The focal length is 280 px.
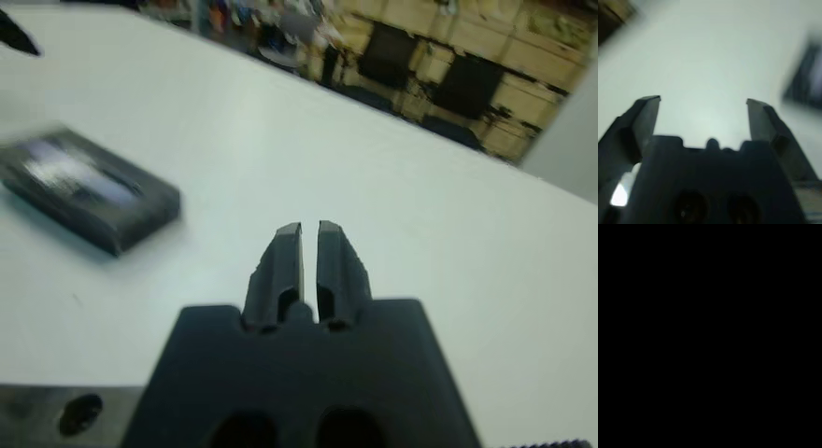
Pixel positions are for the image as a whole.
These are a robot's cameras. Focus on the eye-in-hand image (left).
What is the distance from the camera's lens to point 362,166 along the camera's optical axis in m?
0.409

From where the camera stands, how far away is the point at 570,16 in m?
1.821

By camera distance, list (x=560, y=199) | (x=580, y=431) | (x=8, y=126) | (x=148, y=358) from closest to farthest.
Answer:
(x=148, y=358) < (x=580, y=431) < (x=8, y=126) < (x=560, y=199)

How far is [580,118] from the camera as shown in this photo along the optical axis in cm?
186.3

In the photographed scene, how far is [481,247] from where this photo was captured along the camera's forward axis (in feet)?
1.040

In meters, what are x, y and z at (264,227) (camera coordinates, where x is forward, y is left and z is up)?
(0.245, 0.039, 0.011)

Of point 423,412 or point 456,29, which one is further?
point 456,29

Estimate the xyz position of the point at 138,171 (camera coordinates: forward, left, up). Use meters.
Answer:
(0.222, 0.136, 0.055)

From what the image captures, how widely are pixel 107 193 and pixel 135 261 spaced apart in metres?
0.055

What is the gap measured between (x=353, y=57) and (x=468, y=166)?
92.72 inches

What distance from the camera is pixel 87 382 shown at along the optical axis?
5.05 inches

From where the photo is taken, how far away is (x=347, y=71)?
2447 mm

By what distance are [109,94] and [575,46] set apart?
288.4cm

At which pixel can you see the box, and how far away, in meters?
[89, 192], 0.190 meters

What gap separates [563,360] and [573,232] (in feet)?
1.019

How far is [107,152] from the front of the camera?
9.14 inches

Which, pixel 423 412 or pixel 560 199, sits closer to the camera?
pixel 423 412

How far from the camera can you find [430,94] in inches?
88.77
